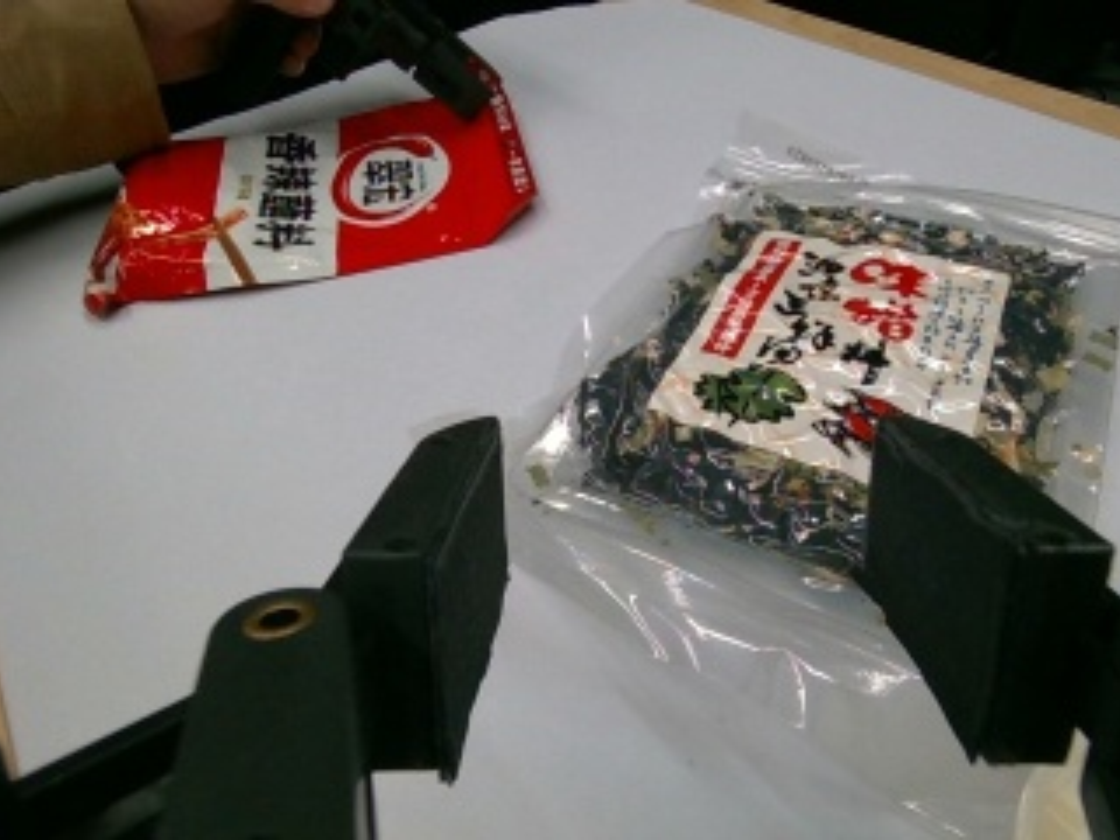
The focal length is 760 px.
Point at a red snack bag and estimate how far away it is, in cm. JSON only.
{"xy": [383, 187], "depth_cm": 40.1}
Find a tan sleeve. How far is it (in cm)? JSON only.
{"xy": [19, 78], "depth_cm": 34.7}
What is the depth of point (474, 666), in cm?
8.0
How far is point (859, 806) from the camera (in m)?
0.180
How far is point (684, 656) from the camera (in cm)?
21.0
